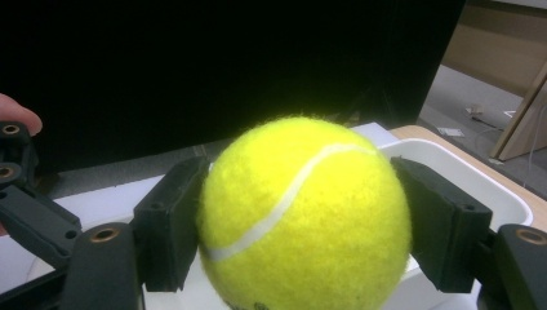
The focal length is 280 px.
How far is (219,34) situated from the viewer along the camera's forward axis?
862 millimetres

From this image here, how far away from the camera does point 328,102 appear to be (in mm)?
1220

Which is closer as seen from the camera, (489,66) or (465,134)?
(489,66)

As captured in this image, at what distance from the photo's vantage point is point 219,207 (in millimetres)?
65

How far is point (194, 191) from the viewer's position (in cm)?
7.0

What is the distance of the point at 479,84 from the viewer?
2217mm

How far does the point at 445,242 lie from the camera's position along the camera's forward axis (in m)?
0.063

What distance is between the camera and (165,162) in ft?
4.329

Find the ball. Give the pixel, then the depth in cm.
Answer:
[303,213], 5.5 cm

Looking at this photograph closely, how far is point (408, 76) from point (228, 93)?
29.91 inches

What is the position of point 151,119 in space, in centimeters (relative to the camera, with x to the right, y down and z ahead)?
(-42.6, -12.4, 98.3)

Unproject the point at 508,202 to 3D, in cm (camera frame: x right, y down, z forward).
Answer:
(15.7, 3.1, 18.5)

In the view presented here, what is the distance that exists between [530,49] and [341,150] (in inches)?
66.05

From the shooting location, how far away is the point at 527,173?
54.43 inches

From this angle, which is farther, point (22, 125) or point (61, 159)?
point (61, 159)

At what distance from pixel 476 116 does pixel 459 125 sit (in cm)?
19.9

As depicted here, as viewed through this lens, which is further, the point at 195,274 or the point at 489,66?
the point at 489,66

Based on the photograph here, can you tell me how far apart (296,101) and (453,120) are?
1.226m
